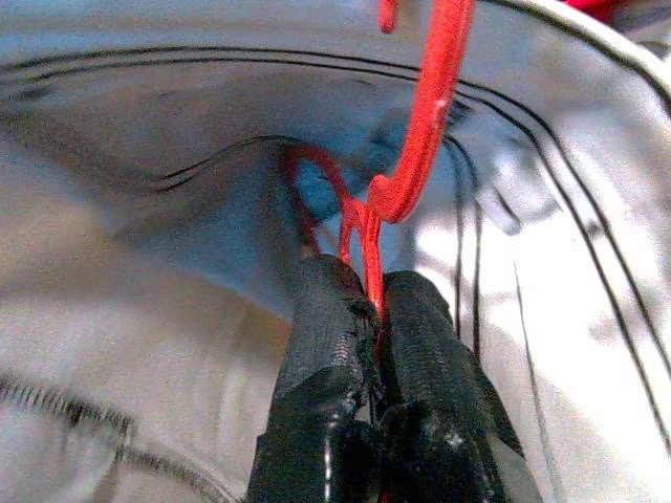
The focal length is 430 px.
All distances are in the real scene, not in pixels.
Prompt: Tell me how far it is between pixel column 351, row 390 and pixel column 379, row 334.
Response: 1.4 cm.

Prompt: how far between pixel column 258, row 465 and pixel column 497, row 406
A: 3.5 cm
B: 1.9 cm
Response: A

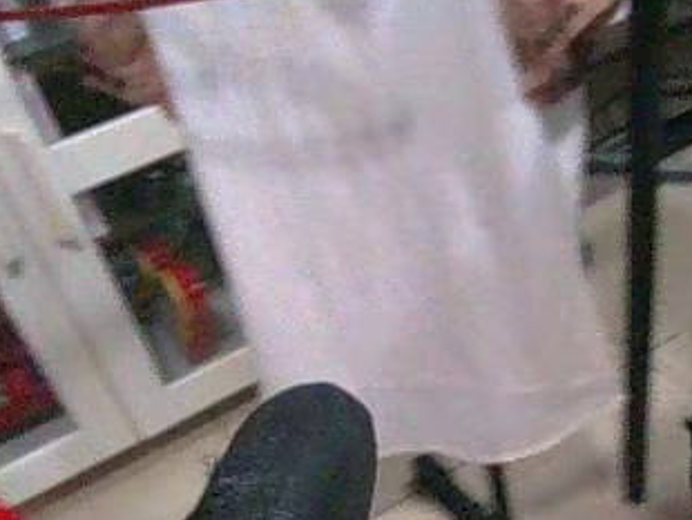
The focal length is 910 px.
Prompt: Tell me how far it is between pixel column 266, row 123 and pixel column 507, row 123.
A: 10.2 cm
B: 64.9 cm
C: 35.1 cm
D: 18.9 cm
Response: D

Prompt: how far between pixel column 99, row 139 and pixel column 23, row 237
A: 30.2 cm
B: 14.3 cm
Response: B

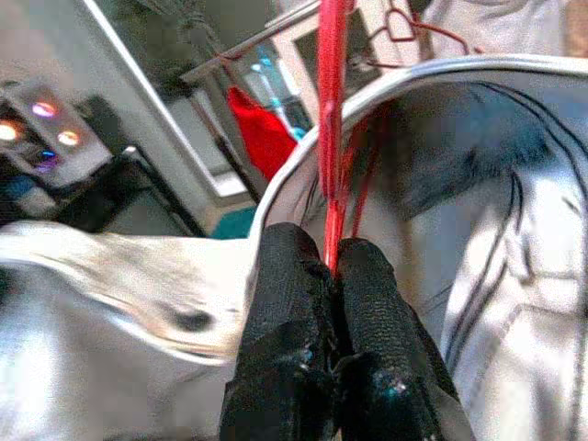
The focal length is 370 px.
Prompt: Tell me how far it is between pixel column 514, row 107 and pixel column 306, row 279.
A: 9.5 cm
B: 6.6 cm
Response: A

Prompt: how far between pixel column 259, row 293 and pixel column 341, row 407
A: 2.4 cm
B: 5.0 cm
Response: A

